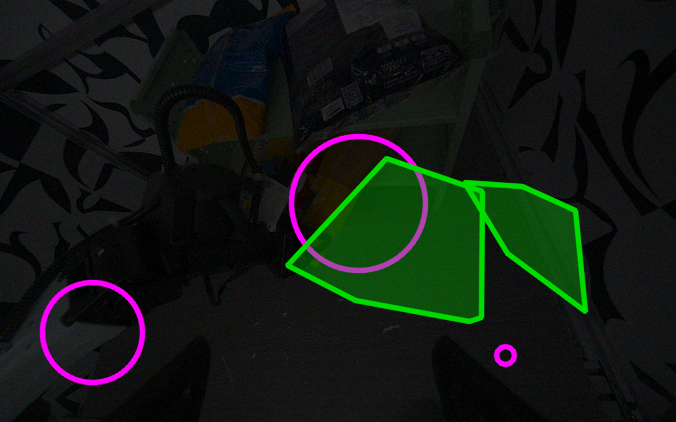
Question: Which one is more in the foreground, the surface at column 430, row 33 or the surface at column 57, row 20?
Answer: The surface at column 430, row 33.

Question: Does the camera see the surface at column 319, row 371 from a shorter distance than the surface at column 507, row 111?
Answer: Yes.

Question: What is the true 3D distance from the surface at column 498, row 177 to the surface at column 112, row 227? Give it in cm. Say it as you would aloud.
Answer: Sixty-four centimetres.

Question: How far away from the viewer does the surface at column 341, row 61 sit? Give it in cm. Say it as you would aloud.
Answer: Twenty-eight centimetres.

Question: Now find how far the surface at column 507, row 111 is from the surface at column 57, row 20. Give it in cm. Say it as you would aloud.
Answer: One hundred one centimetres.

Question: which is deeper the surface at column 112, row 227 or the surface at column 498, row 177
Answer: The surface at column 498, row 177.

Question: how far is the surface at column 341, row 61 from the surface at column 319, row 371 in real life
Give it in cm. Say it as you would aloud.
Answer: Fifty-one centimetres.

